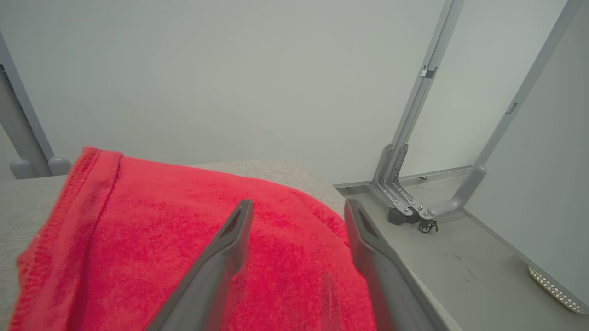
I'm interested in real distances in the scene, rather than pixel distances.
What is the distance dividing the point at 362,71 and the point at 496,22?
471 millimetres

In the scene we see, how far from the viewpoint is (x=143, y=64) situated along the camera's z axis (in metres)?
0.47

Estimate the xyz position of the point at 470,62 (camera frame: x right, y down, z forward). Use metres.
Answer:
(0.594, -0.403, 0.734)

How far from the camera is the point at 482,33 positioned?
682 mm

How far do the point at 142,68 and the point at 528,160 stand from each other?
0.97 m

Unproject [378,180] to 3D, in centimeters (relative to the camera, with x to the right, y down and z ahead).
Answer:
(36.2, -0.8, 95.3)

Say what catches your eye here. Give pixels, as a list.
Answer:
- garment (152, 238)
- wheeled metal frame leg (409, 211)
- grey floor (459, 261)

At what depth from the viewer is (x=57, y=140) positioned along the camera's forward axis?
0.49 m

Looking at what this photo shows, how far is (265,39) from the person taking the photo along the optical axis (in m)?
0.53

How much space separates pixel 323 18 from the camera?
1.788ft

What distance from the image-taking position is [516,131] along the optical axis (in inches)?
24.19

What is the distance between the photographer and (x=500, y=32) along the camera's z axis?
696 mm

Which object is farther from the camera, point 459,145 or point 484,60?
point 459,145

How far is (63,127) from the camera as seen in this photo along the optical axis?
478 millimetres

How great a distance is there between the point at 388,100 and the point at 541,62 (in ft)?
1.40

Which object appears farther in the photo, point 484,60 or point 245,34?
point 484,60

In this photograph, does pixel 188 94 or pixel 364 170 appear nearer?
pixel 188 94

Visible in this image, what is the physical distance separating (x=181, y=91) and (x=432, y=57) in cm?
74.8
